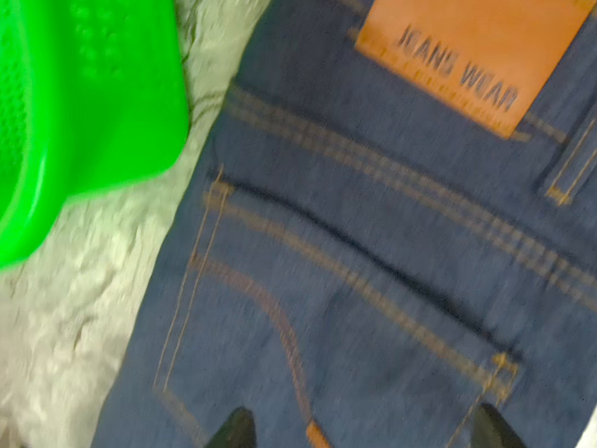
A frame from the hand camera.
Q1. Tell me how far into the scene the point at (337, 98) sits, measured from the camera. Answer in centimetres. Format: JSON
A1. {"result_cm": 15.7}

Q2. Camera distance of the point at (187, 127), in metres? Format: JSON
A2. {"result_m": 0.227}

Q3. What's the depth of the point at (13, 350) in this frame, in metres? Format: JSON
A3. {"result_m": 0.358}

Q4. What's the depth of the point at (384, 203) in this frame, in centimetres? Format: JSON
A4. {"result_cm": 16.1}

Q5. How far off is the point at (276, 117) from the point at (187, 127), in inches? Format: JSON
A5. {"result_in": 3.1}

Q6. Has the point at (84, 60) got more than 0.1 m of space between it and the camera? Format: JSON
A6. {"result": true}

